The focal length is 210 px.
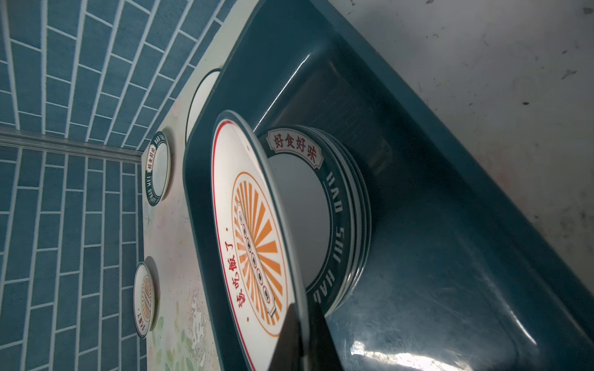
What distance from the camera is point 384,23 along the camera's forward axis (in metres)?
0.191

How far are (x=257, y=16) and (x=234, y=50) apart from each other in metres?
0.038

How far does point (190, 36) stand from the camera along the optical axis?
428 millimetres

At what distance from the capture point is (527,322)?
0.120 m

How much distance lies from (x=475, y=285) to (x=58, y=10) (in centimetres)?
65.5

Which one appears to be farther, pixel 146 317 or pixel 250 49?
pixel 146 317

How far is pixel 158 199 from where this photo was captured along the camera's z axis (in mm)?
539

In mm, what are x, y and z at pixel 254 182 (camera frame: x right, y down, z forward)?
(-30, -7, 134)

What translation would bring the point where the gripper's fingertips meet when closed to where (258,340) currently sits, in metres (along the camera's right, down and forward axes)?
(-0.033, 0.056, 0.068)

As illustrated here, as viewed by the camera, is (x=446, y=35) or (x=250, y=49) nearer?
(x=446, y=35)

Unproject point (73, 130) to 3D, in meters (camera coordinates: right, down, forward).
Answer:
(-0.649, -0.169, 0.593)

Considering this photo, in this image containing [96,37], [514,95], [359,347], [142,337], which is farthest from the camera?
[142,337]

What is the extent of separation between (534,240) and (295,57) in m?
0.241

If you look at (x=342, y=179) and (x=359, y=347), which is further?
(x=359, y=347)

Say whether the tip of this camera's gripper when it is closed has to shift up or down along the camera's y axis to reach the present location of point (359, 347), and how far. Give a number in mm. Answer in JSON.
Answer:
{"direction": "down", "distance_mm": 77}

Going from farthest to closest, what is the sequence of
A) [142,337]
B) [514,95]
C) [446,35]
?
[142,337]
[446,35]
[514,95]

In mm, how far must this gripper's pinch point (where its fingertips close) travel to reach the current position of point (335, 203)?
84

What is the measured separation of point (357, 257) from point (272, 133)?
0.139 m

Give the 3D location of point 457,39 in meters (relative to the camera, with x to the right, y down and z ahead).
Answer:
(0.115, -0.107, 0.155)

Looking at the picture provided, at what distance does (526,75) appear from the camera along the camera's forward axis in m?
0.131

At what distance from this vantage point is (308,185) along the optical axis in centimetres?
18.2

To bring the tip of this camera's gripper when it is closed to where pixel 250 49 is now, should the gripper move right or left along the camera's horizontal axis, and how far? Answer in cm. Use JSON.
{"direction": "left", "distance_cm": 5.2}

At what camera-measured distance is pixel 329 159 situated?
165 mm

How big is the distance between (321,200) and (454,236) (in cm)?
9.7

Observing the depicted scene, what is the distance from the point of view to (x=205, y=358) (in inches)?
14.53

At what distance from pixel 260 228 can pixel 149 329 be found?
2.041 feet

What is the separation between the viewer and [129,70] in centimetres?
46.6
